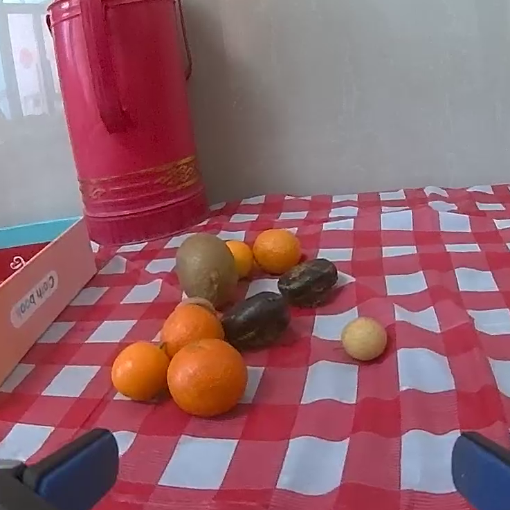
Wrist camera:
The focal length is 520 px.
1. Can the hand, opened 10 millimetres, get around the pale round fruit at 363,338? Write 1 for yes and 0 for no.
0
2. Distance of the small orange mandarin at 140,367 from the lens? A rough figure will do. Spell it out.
Two hundred seventy-seven millimetres.
